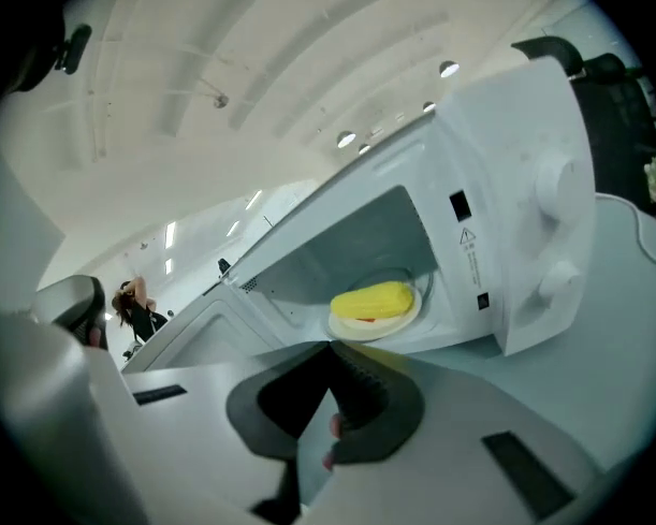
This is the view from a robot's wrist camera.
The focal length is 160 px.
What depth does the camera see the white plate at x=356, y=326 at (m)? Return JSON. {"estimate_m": 0.261}
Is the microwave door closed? No, the microwave door is open.
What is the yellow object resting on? A white plate
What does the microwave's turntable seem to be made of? It seems to be made of clear glass.
